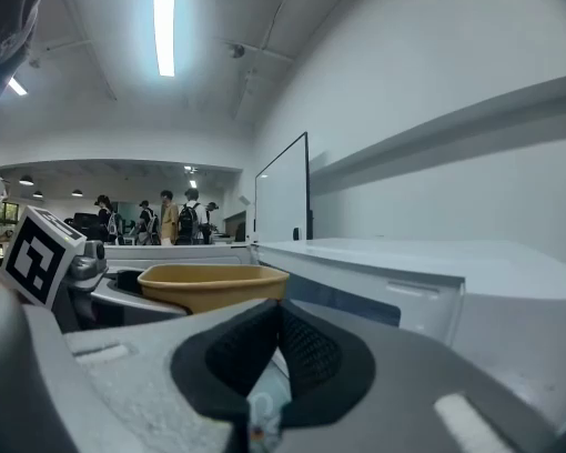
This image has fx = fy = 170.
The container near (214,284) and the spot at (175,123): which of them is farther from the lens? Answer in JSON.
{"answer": "spot at (175,123)"}
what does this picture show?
a close-up of a dark gripper in front of a yellowish tub in a white room, with people standing in the background.
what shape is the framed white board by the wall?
it's a flat rectangle with a thin dark frame.
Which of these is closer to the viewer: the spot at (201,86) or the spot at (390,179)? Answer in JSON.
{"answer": "spot at (390,179)"}
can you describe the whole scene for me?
it's a wide-angle view of a bright indoor room with white walls and long ceiling lights. a dark gripper is up close at the bottom, with a yellowish tub just past it and a black and white square marker on the left. several people are standing in the background, and a framed white board is near the right wall.
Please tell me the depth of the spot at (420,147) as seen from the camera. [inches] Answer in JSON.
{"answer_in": 27.6}
